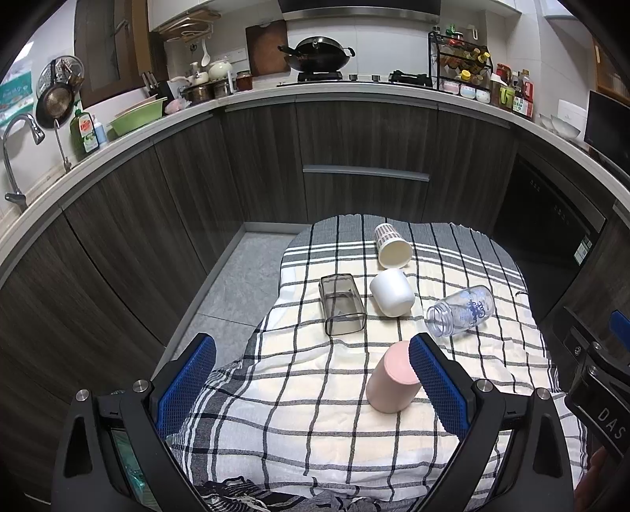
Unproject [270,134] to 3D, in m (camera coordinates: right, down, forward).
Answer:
(-0.192, -0.600, 0.969)

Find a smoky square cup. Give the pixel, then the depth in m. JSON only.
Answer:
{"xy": [341, 304], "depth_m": 0.433}

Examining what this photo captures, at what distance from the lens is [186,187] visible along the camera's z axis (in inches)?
33.10

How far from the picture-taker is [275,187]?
46.00 inches

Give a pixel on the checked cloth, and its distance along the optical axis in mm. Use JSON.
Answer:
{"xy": [307, 398], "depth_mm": 315}

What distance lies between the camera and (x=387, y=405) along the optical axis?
26.8 cm

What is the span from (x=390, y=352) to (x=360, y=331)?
0.141 meters

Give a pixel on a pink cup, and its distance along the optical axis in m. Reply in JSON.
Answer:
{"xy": [392, 378], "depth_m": 0.231}

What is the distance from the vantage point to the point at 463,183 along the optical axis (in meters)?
0.906

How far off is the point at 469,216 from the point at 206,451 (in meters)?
1.300

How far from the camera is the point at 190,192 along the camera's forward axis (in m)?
0.866

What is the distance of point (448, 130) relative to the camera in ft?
2.516

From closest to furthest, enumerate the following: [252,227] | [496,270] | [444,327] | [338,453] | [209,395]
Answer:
[338,453], [209,395], [444,327], [496,270], [252,227]

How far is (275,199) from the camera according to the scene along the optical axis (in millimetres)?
1216

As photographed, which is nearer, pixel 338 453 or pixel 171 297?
pixel 338 453

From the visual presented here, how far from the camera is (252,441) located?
0.765ft

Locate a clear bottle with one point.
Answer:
(463, 310)

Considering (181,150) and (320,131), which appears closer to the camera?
(181,150)

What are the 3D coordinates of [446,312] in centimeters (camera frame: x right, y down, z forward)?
(21.2, 7.2, 33.6)

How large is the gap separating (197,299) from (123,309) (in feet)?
1.421

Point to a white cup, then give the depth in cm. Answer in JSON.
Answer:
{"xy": [392, 292], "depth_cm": 37.7}

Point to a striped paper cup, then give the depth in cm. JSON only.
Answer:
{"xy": [390, 244], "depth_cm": 45.4}

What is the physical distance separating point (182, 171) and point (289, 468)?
0.972 metres
